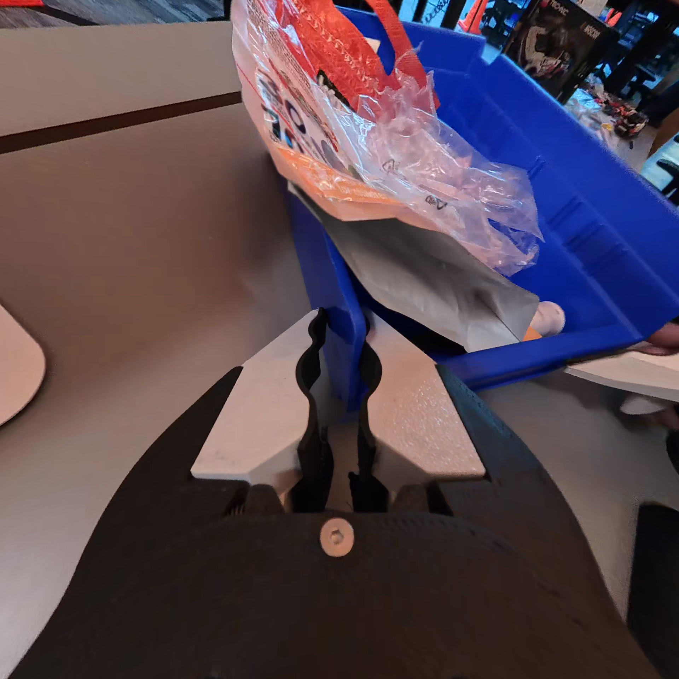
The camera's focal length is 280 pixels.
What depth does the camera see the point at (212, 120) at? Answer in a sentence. The point at (212, 120) has a depth from the camera of 28.7 cm.
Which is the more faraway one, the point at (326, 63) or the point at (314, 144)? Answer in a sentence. Ranking the point at (326, 63) and the point at (314, 144) by depth, the farther comes out as the point at (326, 63).
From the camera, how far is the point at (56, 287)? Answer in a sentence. The point at (56, 287) is at a depth of 17.1 cm.
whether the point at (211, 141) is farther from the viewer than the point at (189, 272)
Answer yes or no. yes
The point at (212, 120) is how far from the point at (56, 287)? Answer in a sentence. The segment joining the point at (56, 287) and the point at (212, 120) has a length of 22.6 cm.
